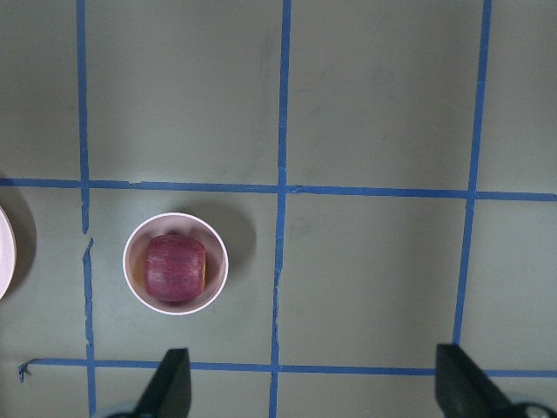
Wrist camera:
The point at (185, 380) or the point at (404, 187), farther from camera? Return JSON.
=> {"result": "point at (404, 187)"}
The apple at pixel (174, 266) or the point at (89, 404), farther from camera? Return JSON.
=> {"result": "point at (89, 404)"}
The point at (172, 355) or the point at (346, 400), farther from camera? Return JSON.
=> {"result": "point at (346, 400)"}
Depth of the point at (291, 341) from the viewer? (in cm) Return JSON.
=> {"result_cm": 52.9}
